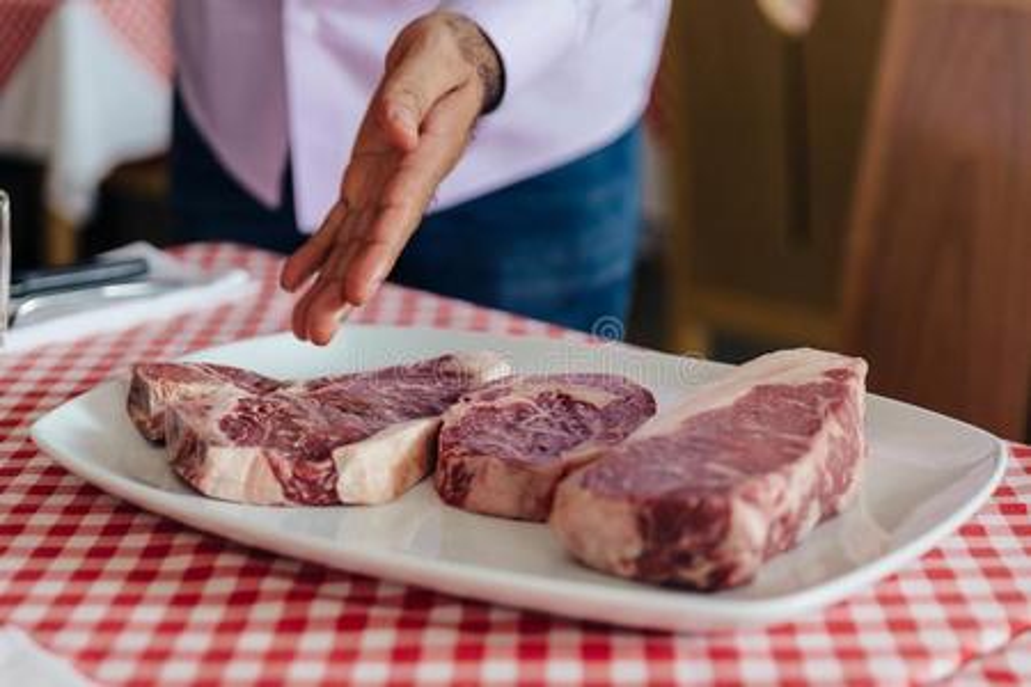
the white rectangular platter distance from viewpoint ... 1.13 metres
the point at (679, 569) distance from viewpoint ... 1.07 metres
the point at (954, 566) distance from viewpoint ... 1.15 metres
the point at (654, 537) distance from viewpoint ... 1.07 metres
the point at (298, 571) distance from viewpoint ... 1.15 metres
